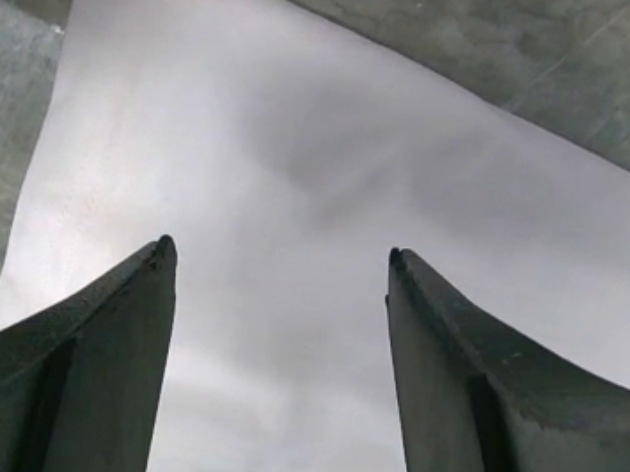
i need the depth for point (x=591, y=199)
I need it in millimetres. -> Roughly 197 mm from the viewpoint.
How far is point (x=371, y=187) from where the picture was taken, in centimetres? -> It's about 19.8 cm away.
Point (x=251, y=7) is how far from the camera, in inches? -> Roughly 6.8 in from the viewpoint.
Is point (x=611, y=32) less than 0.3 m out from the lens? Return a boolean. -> True
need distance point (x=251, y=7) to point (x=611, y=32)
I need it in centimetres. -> Best guess: 9.2 cm.
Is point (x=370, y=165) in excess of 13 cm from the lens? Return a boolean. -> True
